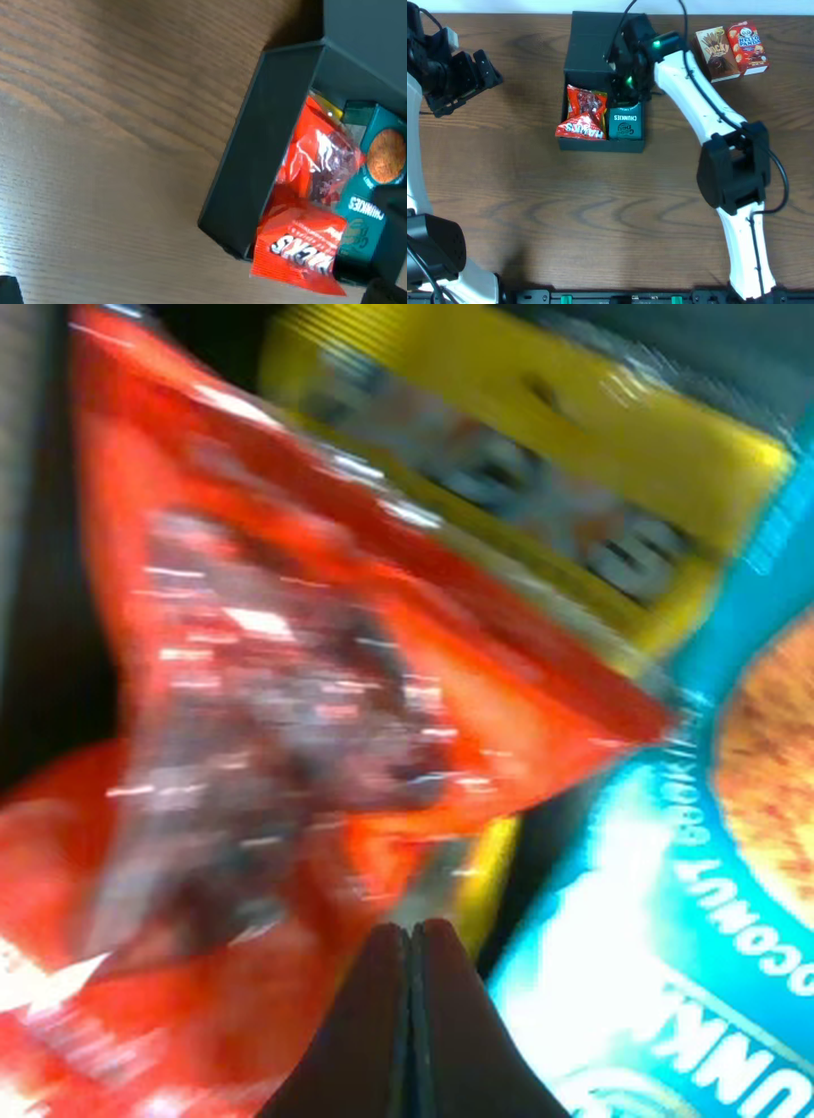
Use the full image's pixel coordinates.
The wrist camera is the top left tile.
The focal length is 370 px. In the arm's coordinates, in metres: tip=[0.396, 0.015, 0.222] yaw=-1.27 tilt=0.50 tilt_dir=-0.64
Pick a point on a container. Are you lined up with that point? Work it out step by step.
Container: at (259, 177)
Where the gripper would land: (72, 161)
Gap right in the image ≈ 0.139 m
Gap up in the image ≈ -0.011 m
Image right, in the arm's axes = (cos(yaw), sin(yaw)) = (cos(-1.27), sin(-1.27)) = (0.296, -0.955)
Image up, in the arm's axes = (-sin(yaw), cos(yaw)) = (0.955, 0.296)
Move = gap right × image right + gap up × image up = 0.139 × (0.296, -0.955) + (-0.011) × (0.955, 0.296) = (0.031, -0.136) m
Goal = tip + move = (0.396, 0.015) + (0.031, -0.136) = (0.427, -0.121) m
Length of the move = √(0.031² + (-0.136)²) = 0.139 m
Lined up (within 0.02 m)? 0.139 ≥ 0.02, so no
